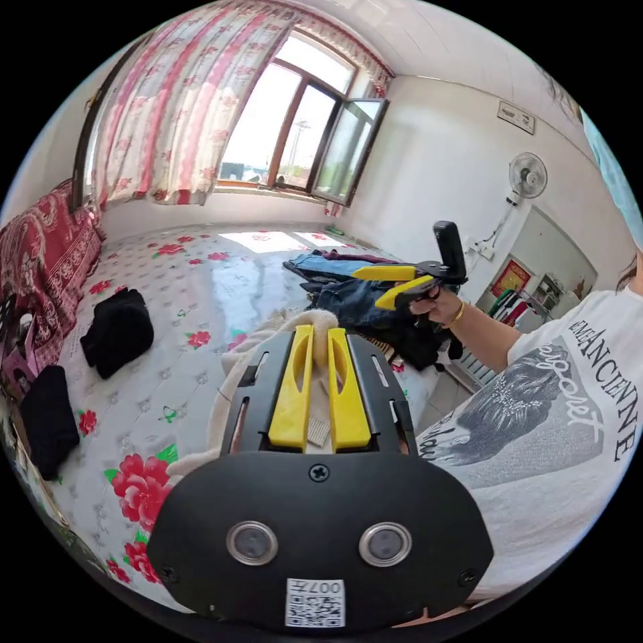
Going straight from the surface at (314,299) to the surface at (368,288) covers 10 in.
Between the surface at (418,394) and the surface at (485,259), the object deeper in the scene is the surface at (485,259).
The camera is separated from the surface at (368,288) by 33 in.
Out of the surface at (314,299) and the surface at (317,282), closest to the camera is the surface at (314,299).
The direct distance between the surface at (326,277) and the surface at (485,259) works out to 67 in.
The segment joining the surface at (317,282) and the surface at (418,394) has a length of 29 in.
